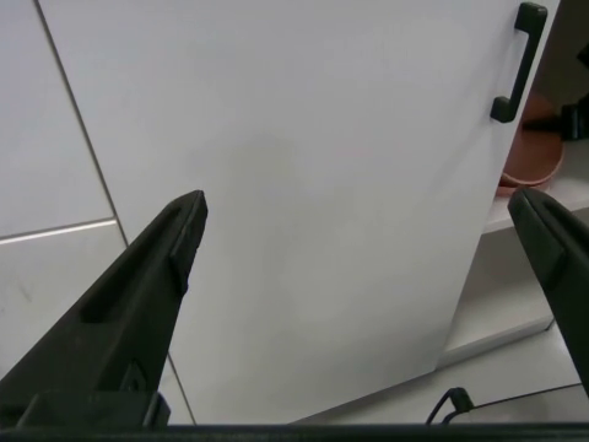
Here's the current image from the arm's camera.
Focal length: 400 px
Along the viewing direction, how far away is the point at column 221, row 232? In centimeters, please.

34.2 centimeters

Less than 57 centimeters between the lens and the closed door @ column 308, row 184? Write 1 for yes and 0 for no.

1

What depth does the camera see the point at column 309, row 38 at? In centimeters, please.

26.9 centimeters

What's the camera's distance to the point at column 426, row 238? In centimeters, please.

41.8 centimeters

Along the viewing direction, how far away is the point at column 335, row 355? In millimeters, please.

498 millimeters

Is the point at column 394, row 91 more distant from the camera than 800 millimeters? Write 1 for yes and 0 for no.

0

